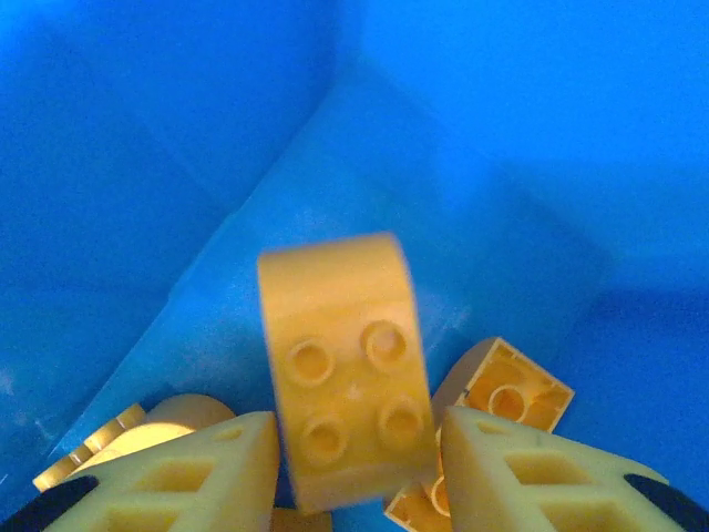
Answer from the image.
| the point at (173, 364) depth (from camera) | 0.15 m |
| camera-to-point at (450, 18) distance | 0.11 m |
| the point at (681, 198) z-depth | 0.12 m |
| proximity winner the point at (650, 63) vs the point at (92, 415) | the point at (650, 63) |
